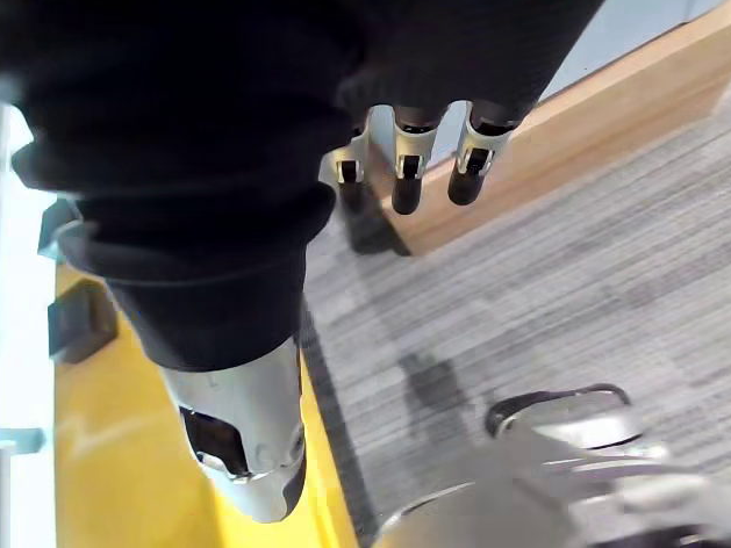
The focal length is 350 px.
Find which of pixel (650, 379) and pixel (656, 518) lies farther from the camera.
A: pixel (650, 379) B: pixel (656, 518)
A
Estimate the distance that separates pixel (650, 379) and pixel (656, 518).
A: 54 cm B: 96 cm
A
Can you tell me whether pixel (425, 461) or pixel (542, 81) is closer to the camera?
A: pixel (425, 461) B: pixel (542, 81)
B
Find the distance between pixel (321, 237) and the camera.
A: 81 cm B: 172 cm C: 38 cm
A
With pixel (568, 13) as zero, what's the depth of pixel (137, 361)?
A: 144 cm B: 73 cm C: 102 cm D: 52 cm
D
